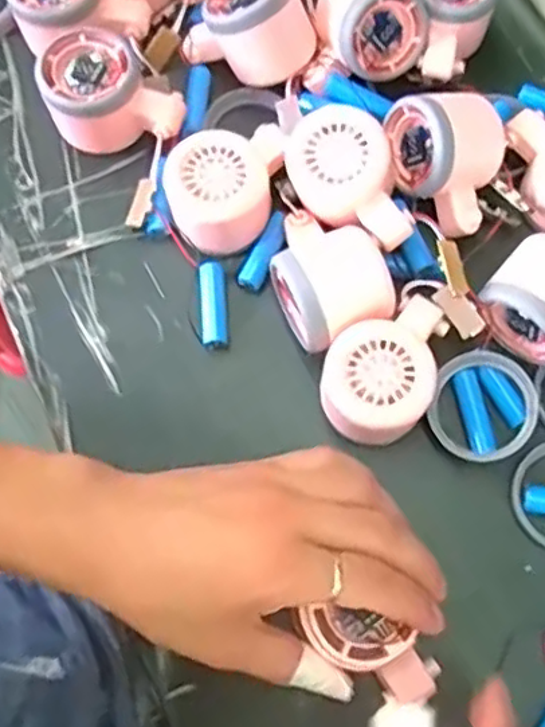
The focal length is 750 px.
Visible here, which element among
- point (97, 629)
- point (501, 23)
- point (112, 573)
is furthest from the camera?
point (97, 629)

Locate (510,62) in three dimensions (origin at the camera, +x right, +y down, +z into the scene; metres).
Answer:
(0.163, -0.206, 0.486)

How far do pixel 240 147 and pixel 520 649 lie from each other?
0.312 m

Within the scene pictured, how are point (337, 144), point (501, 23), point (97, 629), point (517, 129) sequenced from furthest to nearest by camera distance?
point (97, 629)
point (501, 23)
point (517, 129)
point (337, 144)

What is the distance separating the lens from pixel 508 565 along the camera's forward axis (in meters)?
0.413

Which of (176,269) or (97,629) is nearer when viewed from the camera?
(176,269)

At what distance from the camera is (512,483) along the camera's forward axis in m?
0.414

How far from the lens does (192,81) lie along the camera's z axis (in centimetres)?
47.2

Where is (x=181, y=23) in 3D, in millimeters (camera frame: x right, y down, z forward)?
(-59, -222, 477)

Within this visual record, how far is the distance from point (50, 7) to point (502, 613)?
0.438 metres

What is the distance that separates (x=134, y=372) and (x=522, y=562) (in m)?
0.241

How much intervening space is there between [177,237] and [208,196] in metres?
0.057

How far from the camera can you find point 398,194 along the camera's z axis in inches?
17.33

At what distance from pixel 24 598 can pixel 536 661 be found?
1.142ft

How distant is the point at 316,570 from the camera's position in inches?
12.62

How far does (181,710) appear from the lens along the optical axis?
15.36 inches

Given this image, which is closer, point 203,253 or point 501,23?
point 203,253

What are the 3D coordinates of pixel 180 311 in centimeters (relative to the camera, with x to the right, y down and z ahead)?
(-5.4, -3.2, 44.9)

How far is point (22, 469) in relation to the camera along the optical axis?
0.346m

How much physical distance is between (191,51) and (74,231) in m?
0.138

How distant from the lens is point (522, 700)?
0.388 metres

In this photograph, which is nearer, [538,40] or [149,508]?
[149,508]

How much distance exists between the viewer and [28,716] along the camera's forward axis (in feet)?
1.650
